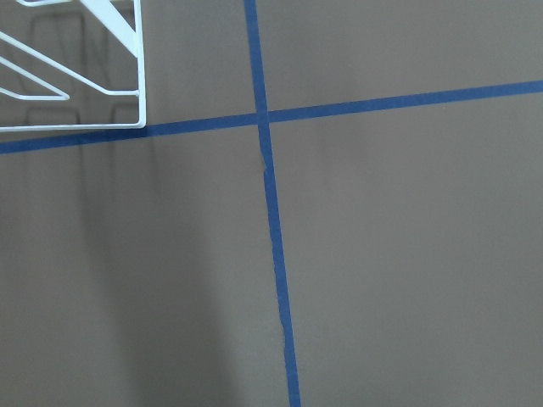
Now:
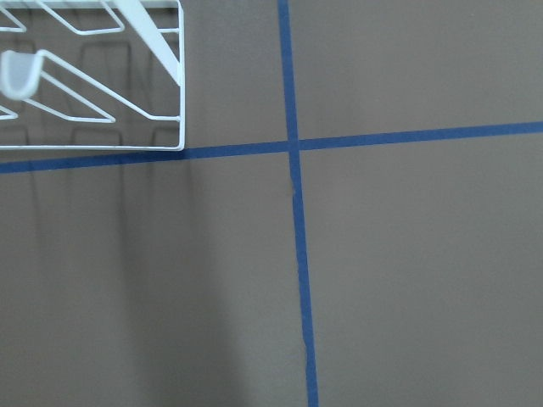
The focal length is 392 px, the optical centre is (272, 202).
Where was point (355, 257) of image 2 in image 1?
[333, 234]
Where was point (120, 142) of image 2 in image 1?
[78, 120]
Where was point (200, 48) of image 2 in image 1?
[158, 16]
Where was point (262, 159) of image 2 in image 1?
[230, 134]
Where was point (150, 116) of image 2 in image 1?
[107, 91]
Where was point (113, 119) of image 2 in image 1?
[67, 97]
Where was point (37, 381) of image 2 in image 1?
[5, 375]
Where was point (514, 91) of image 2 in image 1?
[497, 50]
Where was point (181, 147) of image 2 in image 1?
[143, 124]
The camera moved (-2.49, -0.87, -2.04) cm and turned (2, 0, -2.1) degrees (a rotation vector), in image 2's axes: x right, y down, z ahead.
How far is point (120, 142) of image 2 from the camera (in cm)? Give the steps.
Same point in image 1: (78, 120)
Lens distortion: small
With the camera's turn undone = (78, 120) rotated by (-2, 0, 2.1) degrees = (82, 127)
Disparity in x = 82 - 120 = -38 px
Pixels from centre = 82 - 272 = -190 px
Depth = (focal length × move right - pixels from centre × move ahead) / disparity = (392 × (-2.49) - (-190) × (-2.04)) / (-38) = (-976.08 - 387.6) / (-38) = -1363.68 / (-38) = 35.9 cm
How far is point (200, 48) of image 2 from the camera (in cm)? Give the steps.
Same point in image 1: (158, 16)
Lens distortion: small
With the camera's turn undone = (158, 16) rotated by (-2, 0, 2.1) degrees = (166, 29)
Disparity in x = 166 - 200 = -34 px
Pixels from centre = 166 - 272 = -106 px
Depth = (focal length × move right - pixels from centre × move ahead) / disparity = (392 × (-2.49) - (-106) × (-2.04)) / (-34) = (-976.08 - 216.24) / (-34) = -1192.32 / (-34) = 35.1 cm
